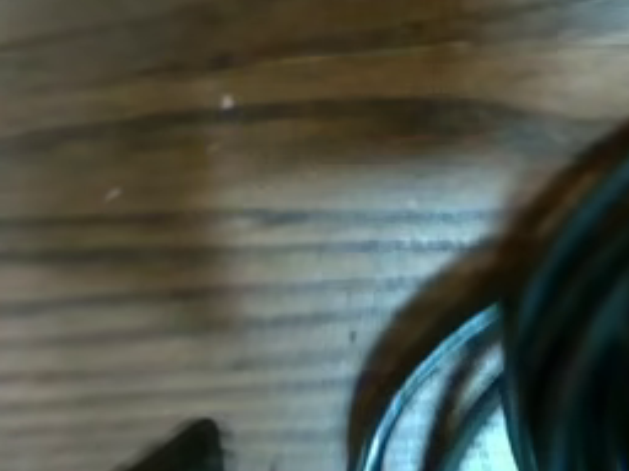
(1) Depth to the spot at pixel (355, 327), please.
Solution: Maybe 116 mm.
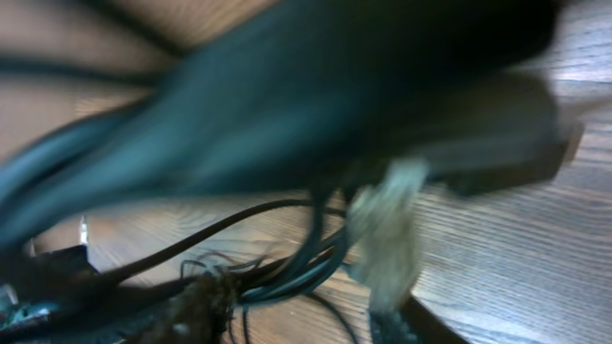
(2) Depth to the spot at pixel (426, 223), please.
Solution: Maybe 237 mm.
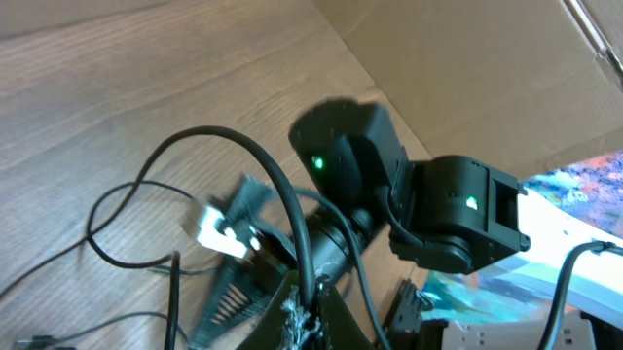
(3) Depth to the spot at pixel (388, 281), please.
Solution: Maybe 671 mm.
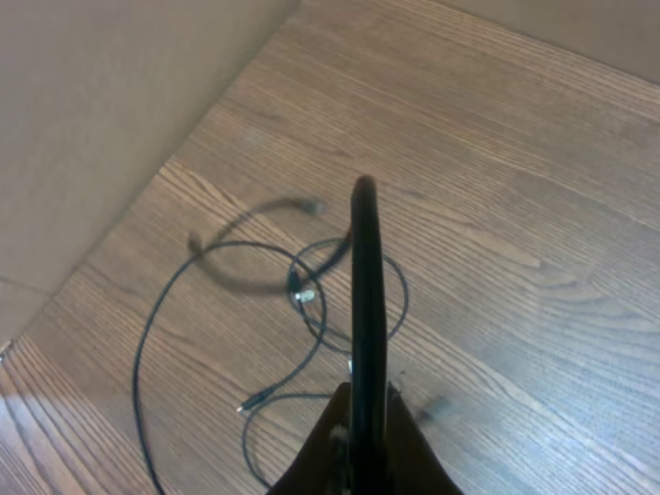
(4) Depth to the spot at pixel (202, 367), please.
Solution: Maybe 506 mm.
